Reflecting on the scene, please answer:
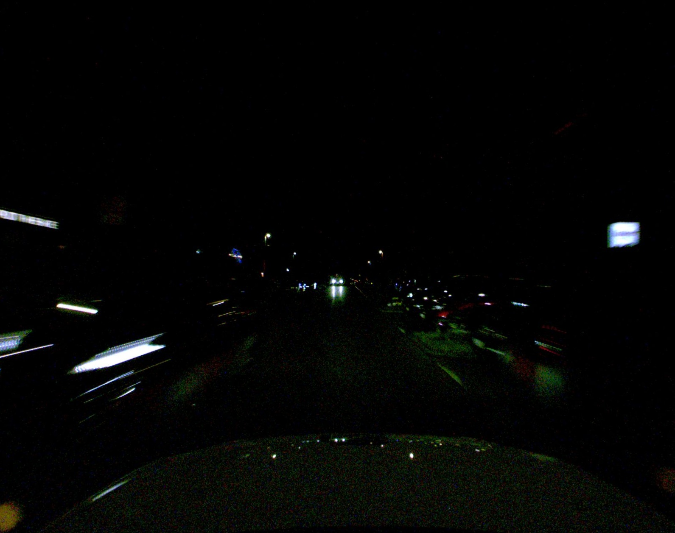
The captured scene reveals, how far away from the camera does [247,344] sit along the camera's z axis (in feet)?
20.1

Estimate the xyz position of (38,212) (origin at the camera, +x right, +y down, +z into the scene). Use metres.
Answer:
(-11.48, -2.02, 16.25)

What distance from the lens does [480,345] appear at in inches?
263

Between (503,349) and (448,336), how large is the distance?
15.4ft

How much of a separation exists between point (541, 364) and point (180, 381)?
328 centimetres

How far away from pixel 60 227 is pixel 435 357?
1694 cm

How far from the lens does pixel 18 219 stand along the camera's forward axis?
15.4 meters

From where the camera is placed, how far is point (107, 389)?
11.0 feet

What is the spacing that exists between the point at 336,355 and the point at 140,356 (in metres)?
5.12

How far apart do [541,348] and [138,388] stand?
3.56 meters

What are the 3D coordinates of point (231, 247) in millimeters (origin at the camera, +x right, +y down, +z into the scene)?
(-8642, -1462, 34220)

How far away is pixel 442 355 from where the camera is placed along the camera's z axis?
7.90m

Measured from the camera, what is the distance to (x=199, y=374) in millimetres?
4141

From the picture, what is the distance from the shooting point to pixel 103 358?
3.50 meters

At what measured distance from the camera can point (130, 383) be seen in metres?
3.59

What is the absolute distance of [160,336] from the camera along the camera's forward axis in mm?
3904

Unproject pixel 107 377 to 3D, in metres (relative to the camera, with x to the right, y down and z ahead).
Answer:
(-1.87, 0.91, 3.40)
